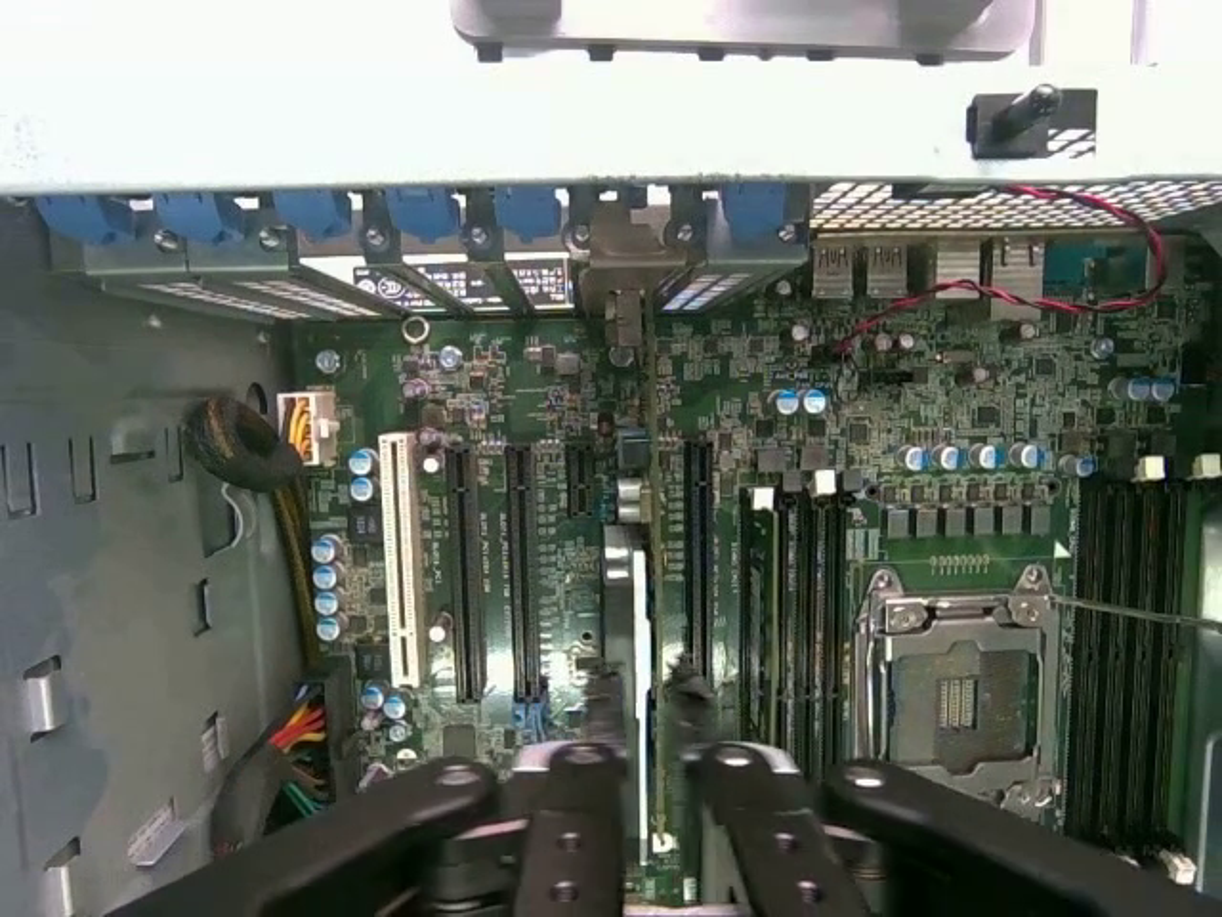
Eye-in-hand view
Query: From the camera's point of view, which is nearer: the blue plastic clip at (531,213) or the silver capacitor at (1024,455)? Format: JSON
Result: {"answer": "blue plastic clip"}
